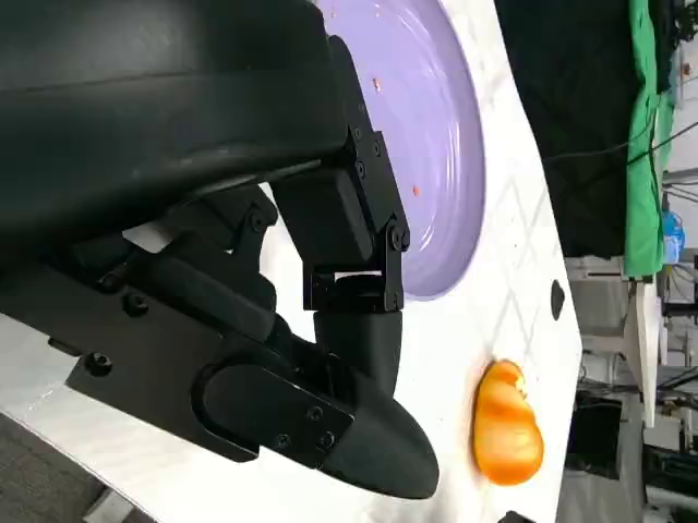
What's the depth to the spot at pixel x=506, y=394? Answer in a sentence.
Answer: The spot at pixel x=506, y=394 sits 0.377 m from the camera.
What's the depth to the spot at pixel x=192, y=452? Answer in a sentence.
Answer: The spot at pixel x=192, y=452 sits 0.170 m from the camera.
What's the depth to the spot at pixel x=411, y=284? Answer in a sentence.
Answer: The spot at pixel x=411, y=284 sits 0.257 m from the camera.
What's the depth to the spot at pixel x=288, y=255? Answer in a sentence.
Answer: The spot at pixel x=288, y=255 sits 0.209 m from the camera.
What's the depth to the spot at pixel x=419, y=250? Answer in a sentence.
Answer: The spot at pixel x=419, y=250 sits 0.282 m from the camera.
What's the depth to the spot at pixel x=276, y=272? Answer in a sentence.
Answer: The spot at pixel x=276, y=272 sits 0.203 m from the camera.
